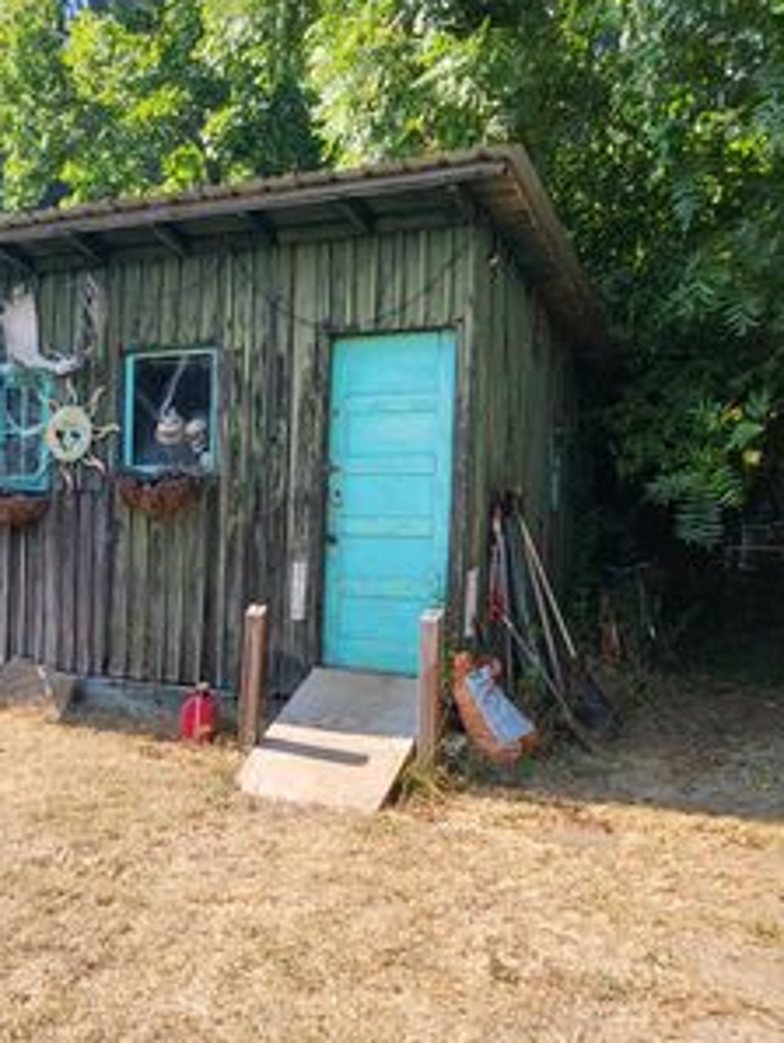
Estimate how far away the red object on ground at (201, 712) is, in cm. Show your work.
Edges: (199, 682), (199, 744)
True size ≈ 36.8 cm
Size in the image = 744 − 682 = 62 px
Focal length ≈ 910 px
Depth = focal length × true size / size in the image = 910 × 36.8 / 62 = 540.1 cm
